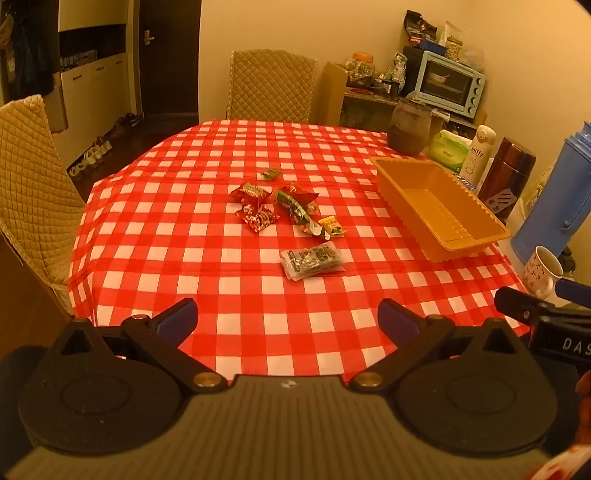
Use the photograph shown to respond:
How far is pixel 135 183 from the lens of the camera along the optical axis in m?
0.483

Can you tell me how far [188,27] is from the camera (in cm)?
221.3

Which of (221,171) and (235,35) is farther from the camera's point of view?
(235,35)

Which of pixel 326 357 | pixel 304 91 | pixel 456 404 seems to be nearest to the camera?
pixel 456 404

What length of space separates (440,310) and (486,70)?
1.585 meters

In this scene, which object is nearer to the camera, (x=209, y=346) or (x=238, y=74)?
(x=209, y=346)

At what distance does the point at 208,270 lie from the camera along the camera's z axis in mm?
360

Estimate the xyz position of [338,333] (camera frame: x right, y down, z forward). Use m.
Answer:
(0.061, 0.120, 0.309)

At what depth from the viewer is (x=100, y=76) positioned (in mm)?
1836

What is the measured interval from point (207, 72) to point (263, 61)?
39.6 centimetres

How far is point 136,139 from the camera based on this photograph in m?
2.375

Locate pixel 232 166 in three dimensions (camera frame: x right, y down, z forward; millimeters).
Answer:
(-118, -143, 575)

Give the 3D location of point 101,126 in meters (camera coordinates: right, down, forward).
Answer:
(-1.825, -1.041, 2.101)

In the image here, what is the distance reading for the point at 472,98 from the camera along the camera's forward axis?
117.7cm

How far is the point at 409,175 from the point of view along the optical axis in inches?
22.56

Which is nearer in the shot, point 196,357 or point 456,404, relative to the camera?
point 456,404

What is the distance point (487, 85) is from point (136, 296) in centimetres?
181.8

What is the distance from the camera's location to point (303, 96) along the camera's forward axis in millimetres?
1283

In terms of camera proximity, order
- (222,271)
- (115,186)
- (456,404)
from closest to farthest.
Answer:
(456,404), (222,271), (115,186)

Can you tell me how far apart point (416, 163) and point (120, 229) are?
2.008 ft

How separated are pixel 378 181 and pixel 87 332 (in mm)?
549

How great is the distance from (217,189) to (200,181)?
48mm

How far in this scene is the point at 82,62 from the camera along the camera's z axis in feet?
5.351
